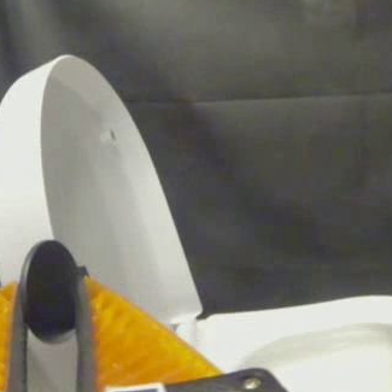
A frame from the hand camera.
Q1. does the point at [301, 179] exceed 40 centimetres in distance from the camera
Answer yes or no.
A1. Yes

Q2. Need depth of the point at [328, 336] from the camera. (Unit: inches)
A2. 19.9 inches

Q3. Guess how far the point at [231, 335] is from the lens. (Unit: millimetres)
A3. 539 millimetres

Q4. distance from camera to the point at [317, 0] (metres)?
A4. 0.590 metres

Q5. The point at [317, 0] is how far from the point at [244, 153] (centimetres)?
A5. 33.4 centimetres

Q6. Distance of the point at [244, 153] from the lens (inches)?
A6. 27.4 inches

